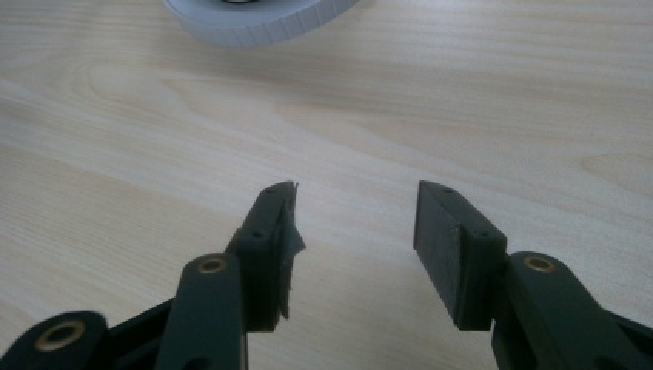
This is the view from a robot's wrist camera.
How far does the point at (453, 256) lie from the point of view of this shot, in inches?
3.1
How far does the point at (304, 215) lie from the point of view of this shot, in inches?
6.3
How far does the point at (279, 339) lie from the point of view of this shot, in inches?
5.5
How far does the point at (334, 23) lie from the point of view of this shot, in inches?
7.9
How far does the point at (108, 57) lie from the point of view of this shot, in inches?
9.3
How far does the point at (522, 56) lie from the point of view of this shot, in inches?
6.5
How much distance separates the camera from the point at (602, 181), in inches?
5.3
